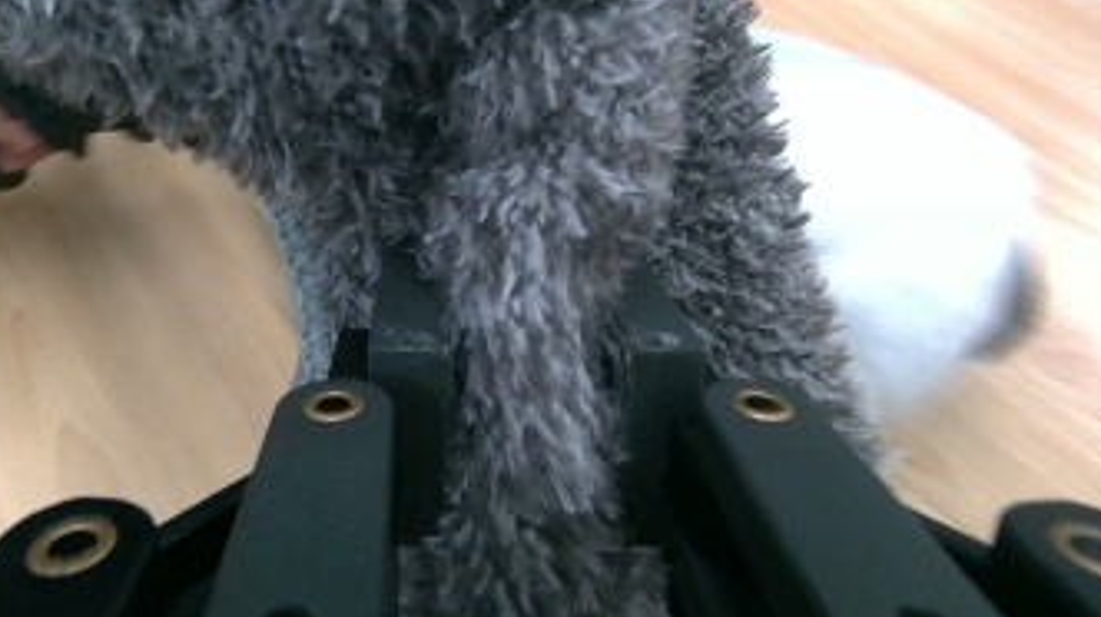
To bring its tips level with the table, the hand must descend 14 centimetres.
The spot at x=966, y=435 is 0 centimetres above the table.
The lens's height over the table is 23 centimetres.
